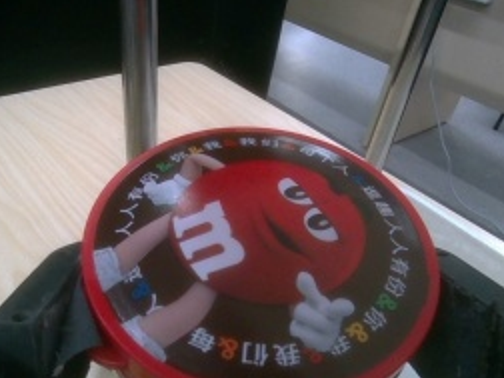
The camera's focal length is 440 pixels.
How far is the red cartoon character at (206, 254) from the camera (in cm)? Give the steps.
Actual size ≈ 4.9 cm
Edges: (97, 260), (362, 247)
Size in pixels = √((362 - 97)² + (260 - 247)²) = 265 px
Depth = focal length × actual size / size in pixels = 440 × 4.9 / 265 = 8.1 cm
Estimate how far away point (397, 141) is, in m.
1.757
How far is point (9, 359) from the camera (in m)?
0.065
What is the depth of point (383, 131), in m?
0.255
